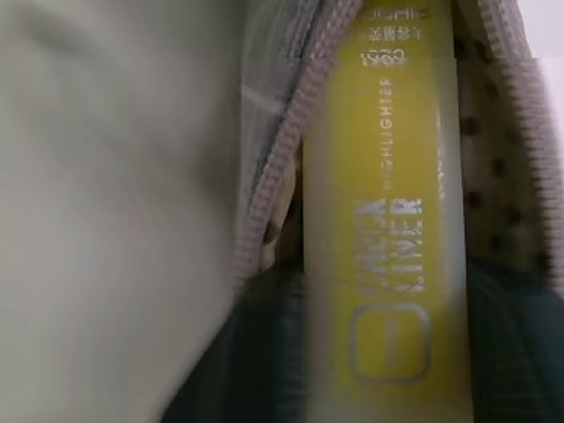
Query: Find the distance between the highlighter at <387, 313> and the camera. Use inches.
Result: 3.3
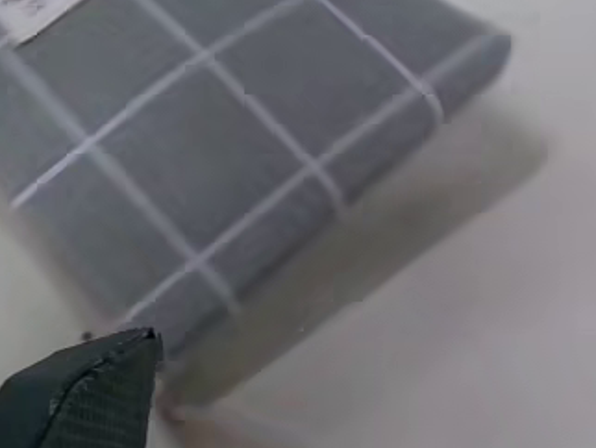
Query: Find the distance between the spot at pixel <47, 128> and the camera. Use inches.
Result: 6.7
